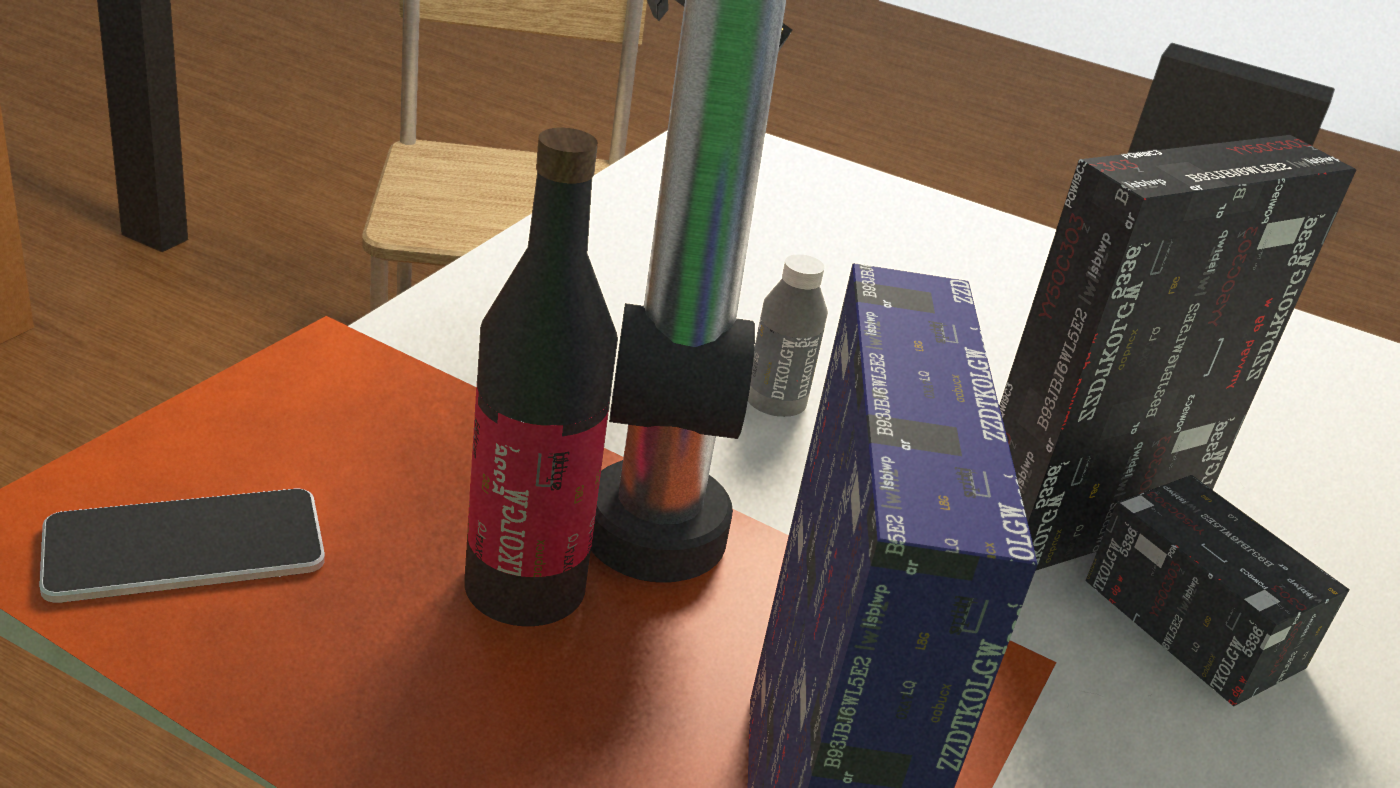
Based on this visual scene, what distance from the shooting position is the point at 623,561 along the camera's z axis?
2.799 feet

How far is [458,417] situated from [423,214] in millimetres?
1304

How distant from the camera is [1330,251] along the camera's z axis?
3.804 m

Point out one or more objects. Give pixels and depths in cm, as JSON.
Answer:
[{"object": "phone", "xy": [178, 544], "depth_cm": 81.6}]

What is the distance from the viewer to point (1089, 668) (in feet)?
2.803

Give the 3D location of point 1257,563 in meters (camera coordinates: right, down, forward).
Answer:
(0.355, 0.108, 0.853)

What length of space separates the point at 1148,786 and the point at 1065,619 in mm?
138

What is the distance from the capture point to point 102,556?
2.619ft

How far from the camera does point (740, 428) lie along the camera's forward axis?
80.7cm

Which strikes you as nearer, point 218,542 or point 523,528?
point 523,528

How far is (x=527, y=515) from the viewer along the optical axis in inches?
30.10

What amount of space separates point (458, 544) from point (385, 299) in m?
1.383

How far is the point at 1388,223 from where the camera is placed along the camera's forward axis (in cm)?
404.5

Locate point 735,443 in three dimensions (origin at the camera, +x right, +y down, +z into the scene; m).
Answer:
(0.027, 0.037, 1.004)

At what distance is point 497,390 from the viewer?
0.727m

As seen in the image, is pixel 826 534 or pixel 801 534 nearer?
pixel 826 534

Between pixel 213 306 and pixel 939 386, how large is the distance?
8.049 ft

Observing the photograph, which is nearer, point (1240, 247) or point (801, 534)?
point (801, 534)
